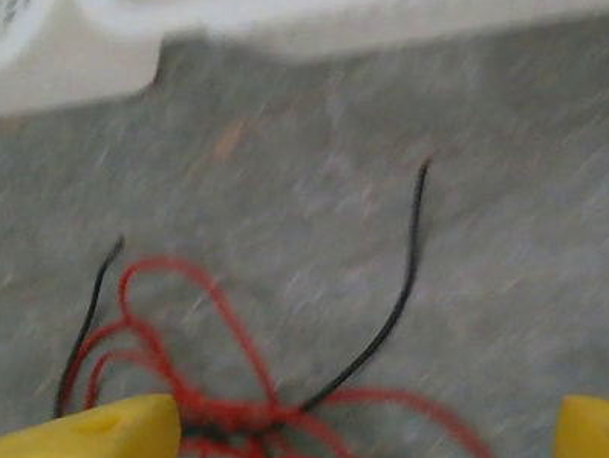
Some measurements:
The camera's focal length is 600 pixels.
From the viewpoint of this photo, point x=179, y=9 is 20.0 cm away.
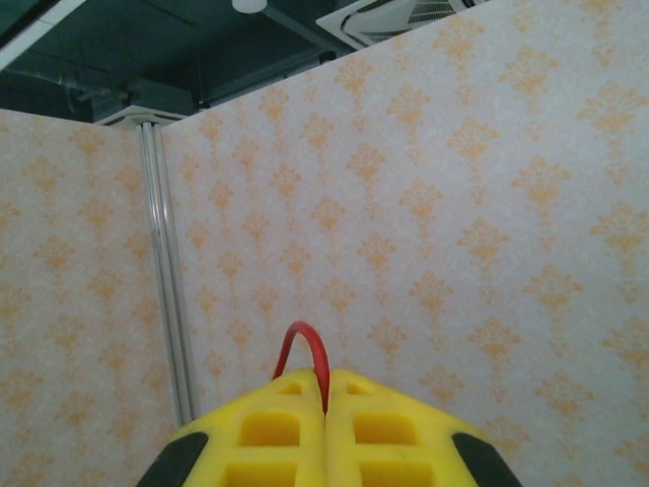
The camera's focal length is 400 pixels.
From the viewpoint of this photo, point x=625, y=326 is 41.9 cm away.
